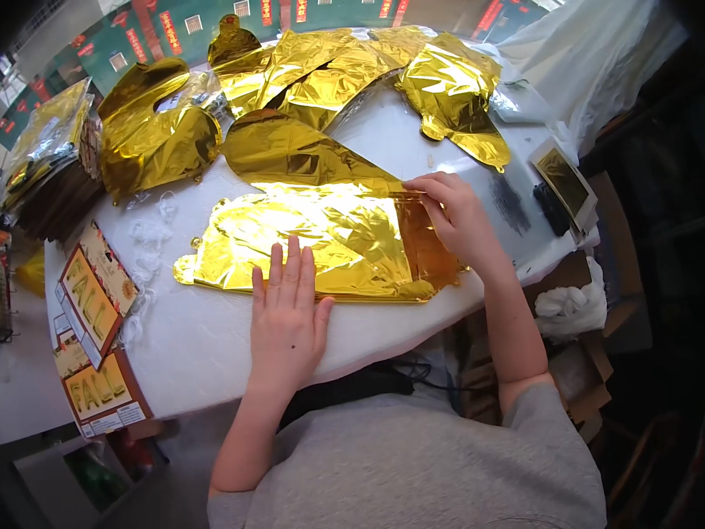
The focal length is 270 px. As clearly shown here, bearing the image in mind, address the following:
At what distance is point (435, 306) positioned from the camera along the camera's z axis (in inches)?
14.06

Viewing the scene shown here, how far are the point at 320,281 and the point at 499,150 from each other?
0.41 metres

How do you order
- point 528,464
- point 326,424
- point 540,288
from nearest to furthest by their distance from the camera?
point 528,464
point 326,424
point 540,288

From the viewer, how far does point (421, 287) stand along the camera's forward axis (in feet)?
1.18

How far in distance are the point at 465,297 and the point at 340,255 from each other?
188 mm

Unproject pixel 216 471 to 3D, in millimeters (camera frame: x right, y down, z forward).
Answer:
(-185, 276, 251)

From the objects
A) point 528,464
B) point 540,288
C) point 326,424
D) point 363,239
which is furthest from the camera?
point 540,288

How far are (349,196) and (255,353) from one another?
0.24 meters

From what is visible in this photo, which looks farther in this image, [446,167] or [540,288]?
[540,288]

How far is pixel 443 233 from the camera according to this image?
30.4 cm

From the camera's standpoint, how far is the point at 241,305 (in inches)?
12.71

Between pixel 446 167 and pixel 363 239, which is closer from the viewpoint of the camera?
pixel 363 239

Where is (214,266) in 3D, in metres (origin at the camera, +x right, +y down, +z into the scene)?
(-0.176, 0.000, 0.316)

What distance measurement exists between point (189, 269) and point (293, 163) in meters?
0.20

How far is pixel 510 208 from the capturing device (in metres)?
0.41

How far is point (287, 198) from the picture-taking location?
14.00 inches

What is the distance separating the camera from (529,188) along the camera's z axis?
0.44 m

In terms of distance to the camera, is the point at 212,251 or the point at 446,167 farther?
the point at 446,167

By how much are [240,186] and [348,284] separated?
20.6cm

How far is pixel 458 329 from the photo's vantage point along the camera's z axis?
95.7cm

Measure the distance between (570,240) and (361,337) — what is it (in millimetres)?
477

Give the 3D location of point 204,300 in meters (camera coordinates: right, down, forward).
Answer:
(-0.192, 0.045, 0.313)

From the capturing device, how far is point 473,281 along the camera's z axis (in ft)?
1.22
